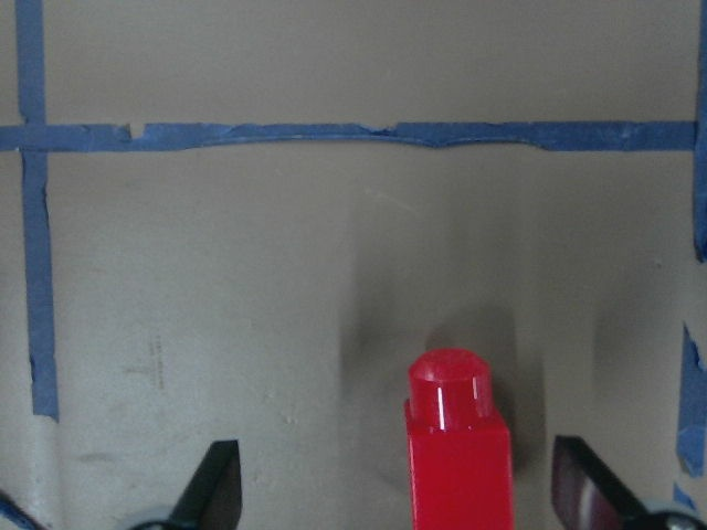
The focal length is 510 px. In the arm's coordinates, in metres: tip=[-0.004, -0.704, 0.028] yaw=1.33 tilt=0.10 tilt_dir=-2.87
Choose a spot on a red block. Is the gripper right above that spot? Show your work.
Red block: pixel (457, 431)
Spot straight below the gripper: (392, 420)
Offset right in the picture ≈ 0.020 m
Offset up in the picture ≈ 0.007 m, after correcting for the viewing angle (in raw pixels, the point is below the landing spot)
Picture right, in the arm's axes = (cos(yaw), sin(yaw)) = (cos(1.33), sin(1.33)) = (0.238, 0.971)
Picture up, in the arm's axes = (-sin(yaw), cos(yaw)) = (-0.971, 0.238)
Move = offset right × picture right + offset up × picture up = 0.020 × (0.238, 0.971) + 0.007 × (-0.971, 0.238) = (-0.002, 0.021) m
Target = tip + move = (-0.004, -0.704) + (-0.002, 0.021) = (-0.006, -0.683) m
Length of the move = √((-0.002)² + 0.021²) = 0.021 m
Lined up (within 0.02 m)? 0.021 ≥ 0.02, so no
